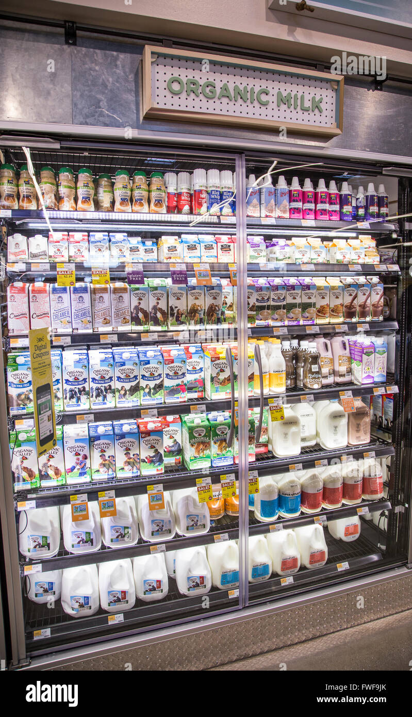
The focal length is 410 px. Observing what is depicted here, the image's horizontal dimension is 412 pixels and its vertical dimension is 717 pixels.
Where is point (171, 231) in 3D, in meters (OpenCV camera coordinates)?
(-0.18, -0.68, 2.17)

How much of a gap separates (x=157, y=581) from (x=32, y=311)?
1484 millimetres

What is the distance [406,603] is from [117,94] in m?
2.98

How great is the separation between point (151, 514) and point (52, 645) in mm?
697

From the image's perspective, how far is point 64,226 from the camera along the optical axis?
6.41ft

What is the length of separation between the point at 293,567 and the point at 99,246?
2.04 m

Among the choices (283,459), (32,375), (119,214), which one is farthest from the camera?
(283,459)

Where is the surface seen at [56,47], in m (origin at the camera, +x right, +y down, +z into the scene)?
(-0.60, -1.26, 1.64)

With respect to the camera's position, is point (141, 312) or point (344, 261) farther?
point (344, 261)

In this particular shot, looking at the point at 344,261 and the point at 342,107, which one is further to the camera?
the point at 344,261

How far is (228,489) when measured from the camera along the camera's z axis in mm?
2104

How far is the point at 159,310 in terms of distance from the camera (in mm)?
2133

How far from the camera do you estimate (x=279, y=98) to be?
182cm

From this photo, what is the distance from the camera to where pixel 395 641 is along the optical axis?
2123 mm

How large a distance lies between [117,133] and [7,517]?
1656 millimetres

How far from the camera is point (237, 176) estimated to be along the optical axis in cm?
192

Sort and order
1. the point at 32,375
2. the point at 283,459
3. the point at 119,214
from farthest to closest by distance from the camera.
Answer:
the point at 283,459 → the point at 119,214 → the point at 32,375

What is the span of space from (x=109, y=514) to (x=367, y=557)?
1.59 metres

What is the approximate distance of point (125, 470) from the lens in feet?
6.86

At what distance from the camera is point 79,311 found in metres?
1.99

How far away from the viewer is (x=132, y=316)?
2078 millimetres

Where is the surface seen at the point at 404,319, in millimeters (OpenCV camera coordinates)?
(1188, -237, 2432)
